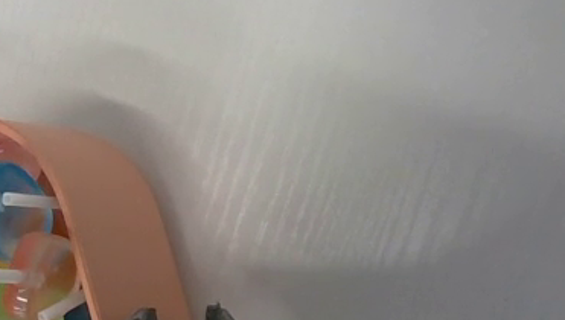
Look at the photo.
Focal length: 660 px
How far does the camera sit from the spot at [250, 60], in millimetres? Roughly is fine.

173 mm

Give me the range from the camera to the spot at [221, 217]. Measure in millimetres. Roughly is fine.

175 mm

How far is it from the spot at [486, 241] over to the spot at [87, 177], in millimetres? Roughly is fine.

90 mm

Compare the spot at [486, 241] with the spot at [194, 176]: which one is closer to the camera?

The spot at [486, 241]

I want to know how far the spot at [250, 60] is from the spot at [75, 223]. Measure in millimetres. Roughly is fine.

64 mm

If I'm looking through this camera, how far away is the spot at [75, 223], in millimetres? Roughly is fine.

137 mm

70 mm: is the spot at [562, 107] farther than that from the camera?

Yes

